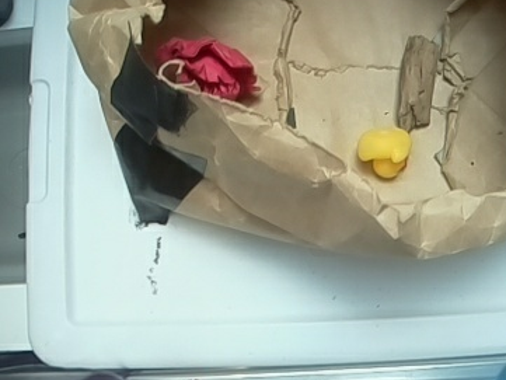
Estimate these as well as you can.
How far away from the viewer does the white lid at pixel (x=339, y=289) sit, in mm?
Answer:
Roughly 296 mm.
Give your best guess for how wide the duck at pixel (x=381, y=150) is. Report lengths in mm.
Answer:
Maybe 32 mm.
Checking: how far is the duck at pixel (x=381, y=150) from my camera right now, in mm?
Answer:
Roughly 282 mm.
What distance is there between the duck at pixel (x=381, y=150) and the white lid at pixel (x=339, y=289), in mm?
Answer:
It comes to 91 mm.
